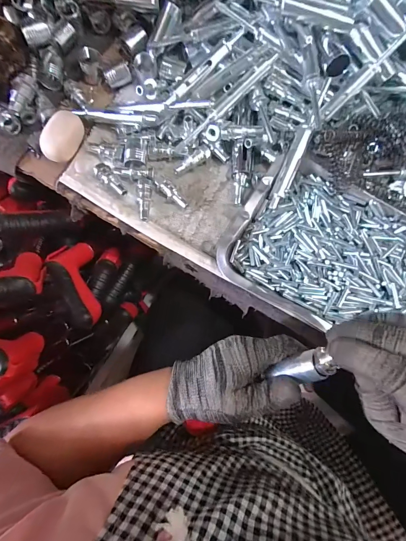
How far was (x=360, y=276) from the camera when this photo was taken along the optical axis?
0.338m

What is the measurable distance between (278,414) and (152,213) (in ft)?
1.497

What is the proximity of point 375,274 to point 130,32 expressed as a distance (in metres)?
0.455

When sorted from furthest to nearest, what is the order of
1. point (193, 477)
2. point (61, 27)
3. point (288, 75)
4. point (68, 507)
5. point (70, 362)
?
point (70, 362)
point (61, 27)
point (288, 75)
point (193, 477)
point (68, 507)

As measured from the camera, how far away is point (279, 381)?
10.18 inches

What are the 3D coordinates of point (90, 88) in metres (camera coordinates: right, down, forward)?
(-0.154, -0.250, 0.416)

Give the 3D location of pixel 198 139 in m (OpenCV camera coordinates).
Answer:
(-0.006, -0.174, 0.401)

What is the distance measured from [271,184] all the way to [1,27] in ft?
1.193

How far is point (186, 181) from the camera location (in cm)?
39.4

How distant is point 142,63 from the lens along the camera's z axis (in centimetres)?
40.4

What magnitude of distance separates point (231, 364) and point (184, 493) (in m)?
0.104

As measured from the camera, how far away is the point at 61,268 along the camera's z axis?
16.24 inches

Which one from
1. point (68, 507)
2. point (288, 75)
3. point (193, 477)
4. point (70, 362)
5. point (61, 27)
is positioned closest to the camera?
point (68, 507)

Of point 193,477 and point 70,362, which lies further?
point 70,362

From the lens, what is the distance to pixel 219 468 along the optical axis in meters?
0.282

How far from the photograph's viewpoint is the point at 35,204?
473mm

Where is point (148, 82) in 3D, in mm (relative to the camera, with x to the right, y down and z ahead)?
(-72, -246, 396)

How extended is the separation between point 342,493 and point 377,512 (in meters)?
0.097

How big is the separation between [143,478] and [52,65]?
0.486m

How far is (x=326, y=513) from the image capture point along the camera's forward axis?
0.868 feet

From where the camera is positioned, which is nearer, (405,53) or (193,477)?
(193,477)

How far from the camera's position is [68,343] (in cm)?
50.6
